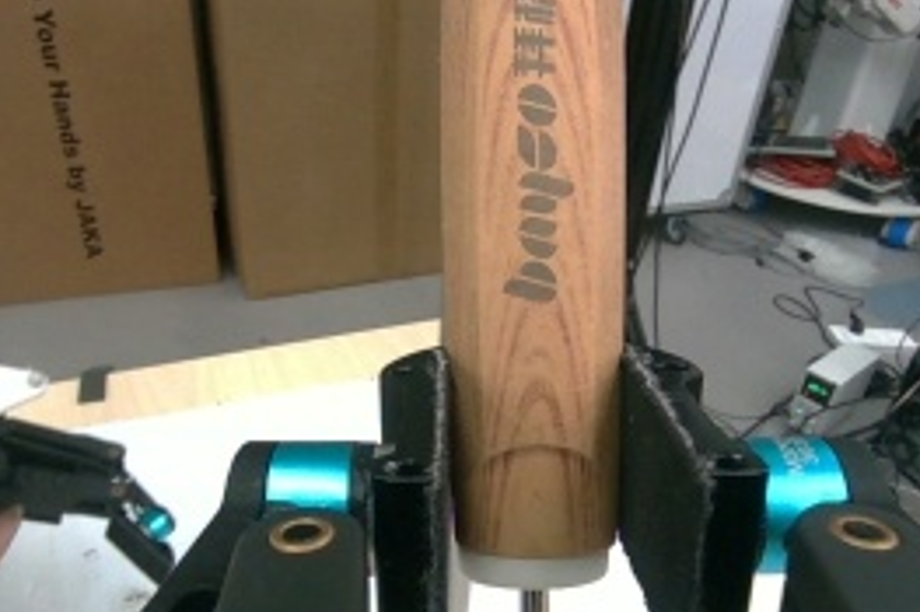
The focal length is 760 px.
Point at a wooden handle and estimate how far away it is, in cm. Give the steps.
Pixel: (533, 40)
Endpoints: (446, 276), (620, 276)
Size in the image = 620 - 446 = 174 px
Actual size ≈ 2.3 cm
Distance = focal length × actual size / size in the image = 760 × 2.3 / 174 = 10.0 cm
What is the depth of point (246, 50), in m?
1.702
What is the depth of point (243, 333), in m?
1.943
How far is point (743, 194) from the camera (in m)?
2.884
